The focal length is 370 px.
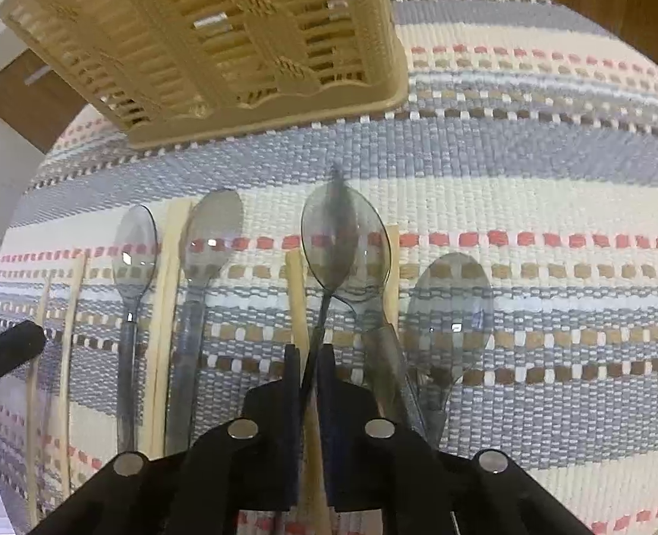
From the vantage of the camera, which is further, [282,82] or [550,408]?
[282,82]

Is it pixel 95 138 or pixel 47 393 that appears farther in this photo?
pixel 95 138

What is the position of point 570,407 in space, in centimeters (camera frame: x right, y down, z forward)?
(9.6, 5.4, 11.3)

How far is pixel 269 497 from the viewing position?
0.222 ft

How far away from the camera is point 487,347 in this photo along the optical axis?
13.0 centimetres

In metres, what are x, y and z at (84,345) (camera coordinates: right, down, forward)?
(-0.142, 0.045, 0.176)

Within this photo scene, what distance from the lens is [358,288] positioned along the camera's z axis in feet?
0.491

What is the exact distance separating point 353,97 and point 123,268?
15.6 cm

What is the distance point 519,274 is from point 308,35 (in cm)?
13.4

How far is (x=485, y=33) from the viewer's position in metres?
0.182

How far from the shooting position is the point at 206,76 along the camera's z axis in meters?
0.155

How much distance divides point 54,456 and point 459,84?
32.5cm

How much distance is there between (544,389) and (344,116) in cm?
15.9

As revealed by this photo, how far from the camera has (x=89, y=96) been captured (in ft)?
0.542

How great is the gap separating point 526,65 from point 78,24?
0.785 feet

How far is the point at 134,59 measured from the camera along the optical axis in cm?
13.9

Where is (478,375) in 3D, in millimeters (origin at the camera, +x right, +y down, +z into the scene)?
(57, 41, 127)

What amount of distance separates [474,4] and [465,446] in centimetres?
26.8

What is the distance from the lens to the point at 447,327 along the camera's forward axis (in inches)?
5.36

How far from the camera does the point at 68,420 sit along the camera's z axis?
162 millimetres

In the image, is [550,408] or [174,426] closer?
[550,408]

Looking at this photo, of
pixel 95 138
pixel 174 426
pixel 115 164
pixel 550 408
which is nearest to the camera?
pixel 550 408

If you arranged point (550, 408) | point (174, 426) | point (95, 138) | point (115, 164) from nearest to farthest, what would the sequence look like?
point (550, 408)
point (174, 426)
point (115, 164)
point (95, 138)
